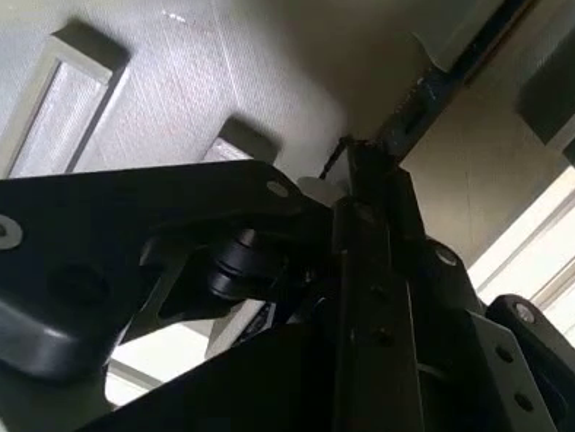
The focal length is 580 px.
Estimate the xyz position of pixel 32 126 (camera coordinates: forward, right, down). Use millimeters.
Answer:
(163, -69, -24)

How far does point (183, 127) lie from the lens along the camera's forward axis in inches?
6.49

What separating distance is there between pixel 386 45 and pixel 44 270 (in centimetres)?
10.6

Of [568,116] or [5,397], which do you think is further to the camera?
[568,116]

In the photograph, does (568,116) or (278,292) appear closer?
(278,292)

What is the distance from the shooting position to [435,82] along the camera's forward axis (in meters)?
0.140

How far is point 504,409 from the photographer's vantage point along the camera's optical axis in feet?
0.246

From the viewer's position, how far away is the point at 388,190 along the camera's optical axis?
13.6 centimetres

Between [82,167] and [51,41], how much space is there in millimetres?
38

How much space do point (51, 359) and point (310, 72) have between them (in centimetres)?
10.6

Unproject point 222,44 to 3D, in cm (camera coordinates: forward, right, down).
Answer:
(15.3, -1.7, -4.5)

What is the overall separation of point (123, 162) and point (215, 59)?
42 millimetres

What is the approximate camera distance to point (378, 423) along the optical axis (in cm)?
6.7

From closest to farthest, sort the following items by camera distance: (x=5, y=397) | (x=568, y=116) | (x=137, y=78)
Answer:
(x=5, y=397), (x=568, y=116), (x=137, y=78)

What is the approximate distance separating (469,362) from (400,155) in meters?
0.079

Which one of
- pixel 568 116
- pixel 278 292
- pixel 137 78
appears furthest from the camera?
pixel 137 78

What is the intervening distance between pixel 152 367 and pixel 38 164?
0.298 ft

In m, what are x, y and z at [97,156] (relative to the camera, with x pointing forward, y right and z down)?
(0.171, -0.054, -0.017)

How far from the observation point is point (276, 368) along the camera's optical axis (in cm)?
7.9

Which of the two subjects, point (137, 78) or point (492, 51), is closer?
point (492, 51)

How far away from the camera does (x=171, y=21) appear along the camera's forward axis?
5.94 inches

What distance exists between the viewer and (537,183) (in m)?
0.164

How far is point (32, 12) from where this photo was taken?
0.153m
